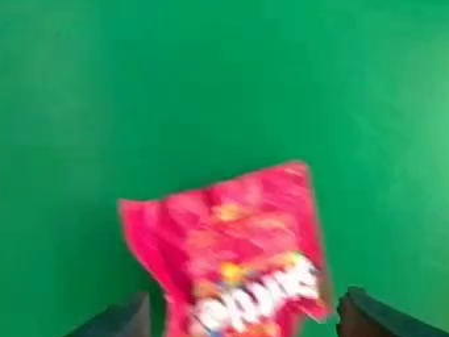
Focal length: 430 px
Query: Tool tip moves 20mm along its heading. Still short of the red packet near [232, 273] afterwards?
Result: Yes.
